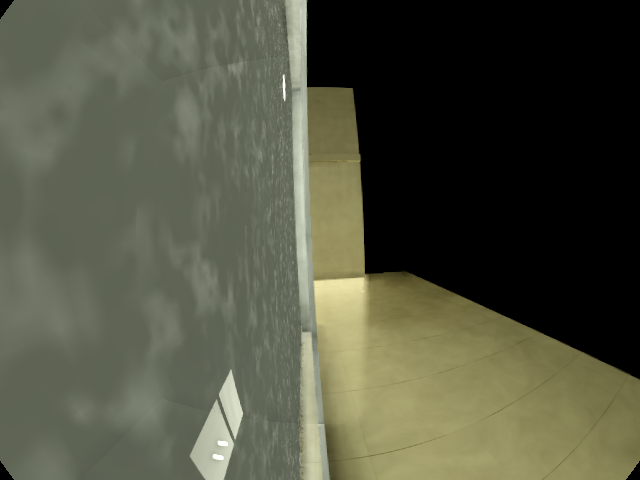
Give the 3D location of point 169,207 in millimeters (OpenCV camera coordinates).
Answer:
(-110, -24, 146)

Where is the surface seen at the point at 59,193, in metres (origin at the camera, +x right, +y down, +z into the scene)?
(-0.104, -0.019, 0.050)

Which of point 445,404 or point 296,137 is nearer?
point 445,404

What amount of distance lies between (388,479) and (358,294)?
10.484 feet

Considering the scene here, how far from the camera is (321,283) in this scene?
472.2 centimetres

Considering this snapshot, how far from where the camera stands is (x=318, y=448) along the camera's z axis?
90.2cm

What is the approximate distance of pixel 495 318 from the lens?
84.94 inches

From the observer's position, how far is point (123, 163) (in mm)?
91

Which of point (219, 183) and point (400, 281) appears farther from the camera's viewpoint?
point (400, 281)

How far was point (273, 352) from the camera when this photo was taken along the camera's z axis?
0.544 m

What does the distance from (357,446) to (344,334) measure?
1475 millimetres

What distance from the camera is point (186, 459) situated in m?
0.097

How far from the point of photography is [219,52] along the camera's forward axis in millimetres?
204

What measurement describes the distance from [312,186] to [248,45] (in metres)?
4.618

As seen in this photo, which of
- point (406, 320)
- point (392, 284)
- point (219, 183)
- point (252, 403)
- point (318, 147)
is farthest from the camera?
point (318, 147)

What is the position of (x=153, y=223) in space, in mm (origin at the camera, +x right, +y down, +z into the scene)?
(-108, -11, 125)

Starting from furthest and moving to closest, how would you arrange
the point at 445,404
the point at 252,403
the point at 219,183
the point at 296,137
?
1. the point at 296,137
2. the point at 445,404
3. the point at 252,403
4. the point at 219,183

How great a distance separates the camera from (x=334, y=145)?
485.9 cm

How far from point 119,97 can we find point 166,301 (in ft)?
0.435

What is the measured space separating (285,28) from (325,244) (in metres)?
4.144

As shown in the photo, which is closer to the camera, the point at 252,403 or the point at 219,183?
the point at 219,183

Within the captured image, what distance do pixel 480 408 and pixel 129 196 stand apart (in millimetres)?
1783

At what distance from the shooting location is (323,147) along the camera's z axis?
484.7 cm
